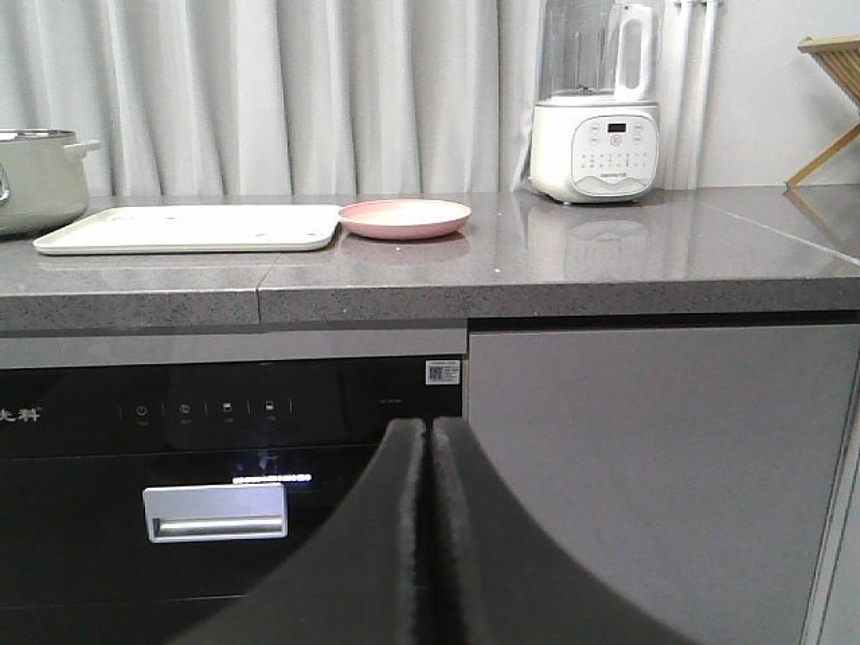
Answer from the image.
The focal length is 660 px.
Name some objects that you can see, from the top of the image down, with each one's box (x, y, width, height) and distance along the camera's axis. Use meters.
- white curtain: [0, 0, 540, 195]; 1.271 m
- white blender: [529, 0, 131, 203]; 1.106 m
- gray cooking pot: [0, 129, 101, 106]; 0.943 m
- pink plate: [340, 199, 130, 42]; 1.027 m
- black built-in appliance: [0, 355, 462, 290]; 0.820 m

